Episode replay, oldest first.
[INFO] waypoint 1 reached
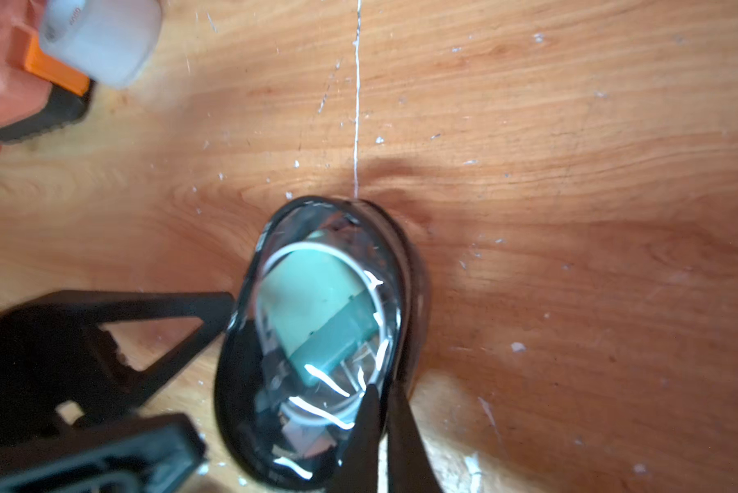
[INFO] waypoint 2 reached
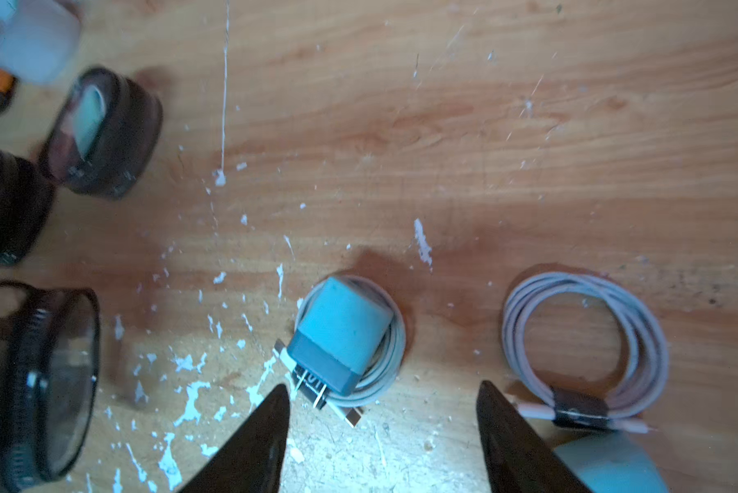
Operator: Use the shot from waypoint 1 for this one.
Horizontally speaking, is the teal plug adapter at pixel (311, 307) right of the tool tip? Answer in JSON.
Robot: {"answer": false}
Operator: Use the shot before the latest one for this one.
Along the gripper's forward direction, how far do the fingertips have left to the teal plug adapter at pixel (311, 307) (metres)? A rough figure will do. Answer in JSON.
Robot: {"answer_m": 0.03}
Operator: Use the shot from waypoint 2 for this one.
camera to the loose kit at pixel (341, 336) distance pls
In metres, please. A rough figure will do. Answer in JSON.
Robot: {"answer_m": 0.14}
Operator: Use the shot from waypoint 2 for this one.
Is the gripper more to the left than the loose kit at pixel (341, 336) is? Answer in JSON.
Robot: {"answer": false}
